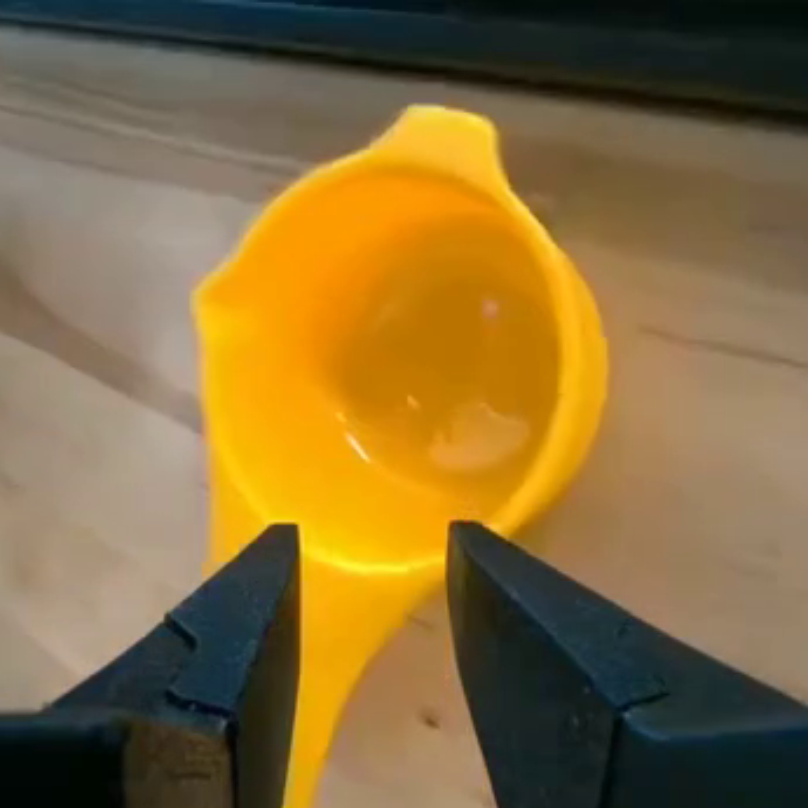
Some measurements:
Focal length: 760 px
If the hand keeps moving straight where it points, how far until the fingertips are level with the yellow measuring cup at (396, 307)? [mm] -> 61
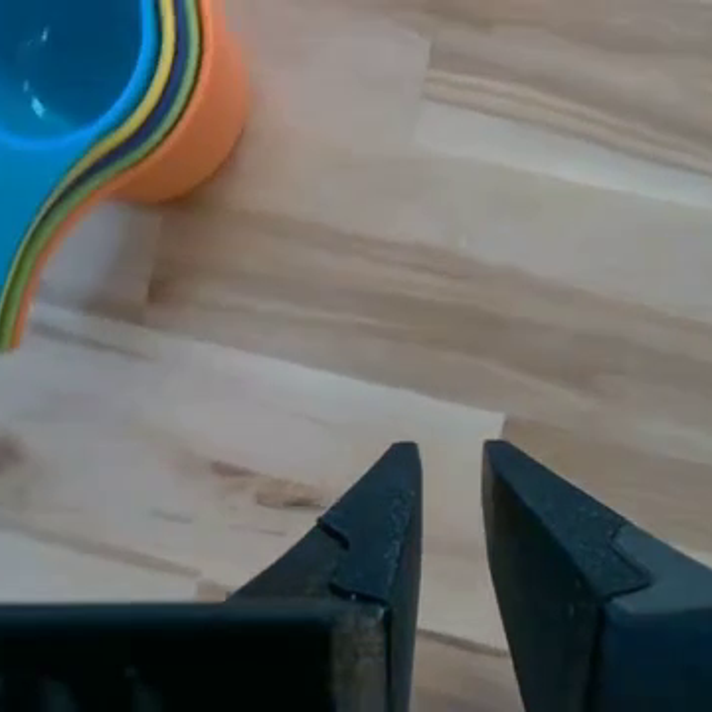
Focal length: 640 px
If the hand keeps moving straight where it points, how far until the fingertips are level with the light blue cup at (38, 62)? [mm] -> 133
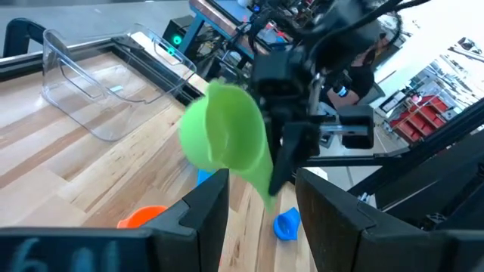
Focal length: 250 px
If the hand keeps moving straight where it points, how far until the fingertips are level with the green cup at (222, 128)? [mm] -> 91
